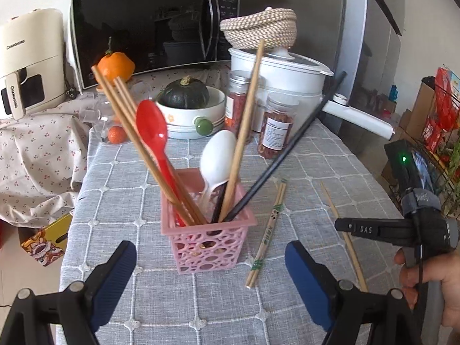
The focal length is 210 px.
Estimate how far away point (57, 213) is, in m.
0.478
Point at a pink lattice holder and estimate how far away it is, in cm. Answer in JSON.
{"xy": [208, 247], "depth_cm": 19.1}
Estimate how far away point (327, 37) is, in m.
0.409
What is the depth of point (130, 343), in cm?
16.0
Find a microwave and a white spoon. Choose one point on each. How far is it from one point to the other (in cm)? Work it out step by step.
Microwave: pixel (163, 23), depth ≈ 37.8 cm
White spoon: pixel (217, 153), depth ≈ 18.6 cm
Difference across the image ≈ 39.2 cm
Depth difference = 37.8 - 18.6 = 19.2 cm
Straight-line distance = sqrt(difference across the image^2 + depth difference^2) = sqrt(39.2^2 + 19.2^2) = 43.6 cm
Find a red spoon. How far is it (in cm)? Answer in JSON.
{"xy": [150, 122], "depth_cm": 16.1}
